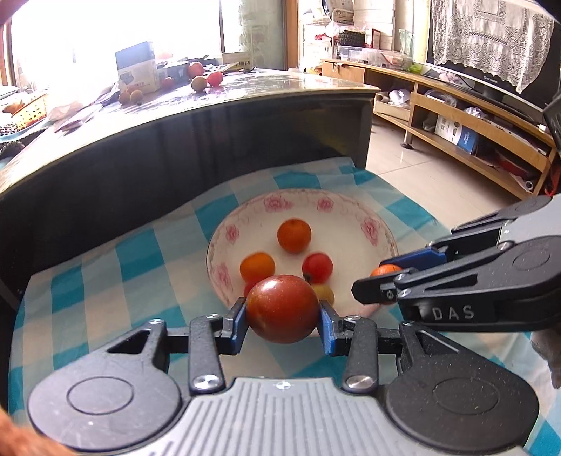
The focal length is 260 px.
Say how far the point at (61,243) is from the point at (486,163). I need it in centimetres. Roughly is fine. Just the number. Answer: 138
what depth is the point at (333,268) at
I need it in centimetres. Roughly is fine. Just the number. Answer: 26
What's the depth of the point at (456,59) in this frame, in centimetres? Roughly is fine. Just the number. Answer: 83
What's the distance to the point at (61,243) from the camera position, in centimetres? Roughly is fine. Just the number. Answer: 25
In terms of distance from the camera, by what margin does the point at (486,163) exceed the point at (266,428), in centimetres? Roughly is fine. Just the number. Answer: 82
